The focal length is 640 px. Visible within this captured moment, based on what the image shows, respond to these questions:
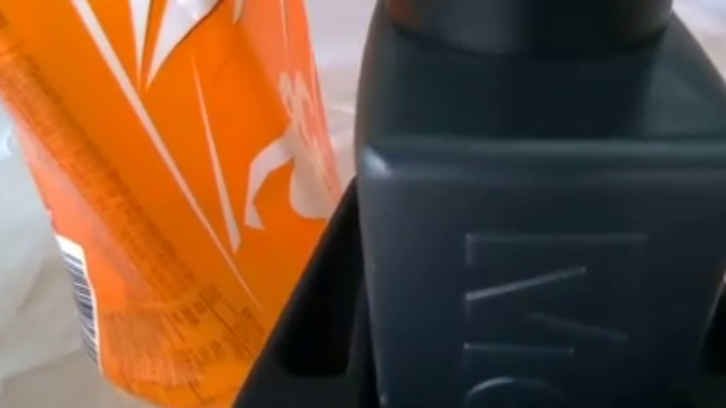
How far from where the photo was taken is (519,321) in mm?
61

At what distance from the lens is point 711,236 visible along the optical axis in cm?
5.5

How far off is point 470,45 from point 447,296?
25mm

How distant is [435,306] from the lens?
2.40 inches

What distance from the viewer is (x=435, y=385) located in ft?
0.221

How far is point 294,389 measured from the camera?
0.253 feet

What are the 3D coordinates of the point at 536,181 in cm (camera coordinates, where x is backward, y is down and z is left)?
(-5.5, -0.2, -1.5)

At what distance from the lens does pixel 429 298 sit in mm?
60

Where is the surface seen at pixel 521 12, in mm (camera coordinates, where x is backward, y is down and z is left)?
(-57, -18, -15)

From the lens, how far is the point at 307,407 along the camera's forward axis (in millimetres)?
75

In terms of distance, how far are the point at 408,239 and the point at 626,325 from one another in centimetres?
2.4

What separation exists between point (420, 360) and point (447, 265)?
0.042ft

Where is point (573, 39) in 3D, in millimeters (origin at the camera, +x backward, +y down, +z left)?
(-58, -16, -20)

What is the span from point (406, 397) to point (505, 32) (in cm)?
3.9

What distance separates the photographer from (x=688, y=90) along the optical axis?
5.6 centimetres

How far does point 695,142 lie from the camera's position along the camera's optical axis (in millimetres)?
52

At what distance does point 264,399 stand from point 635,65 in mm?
55
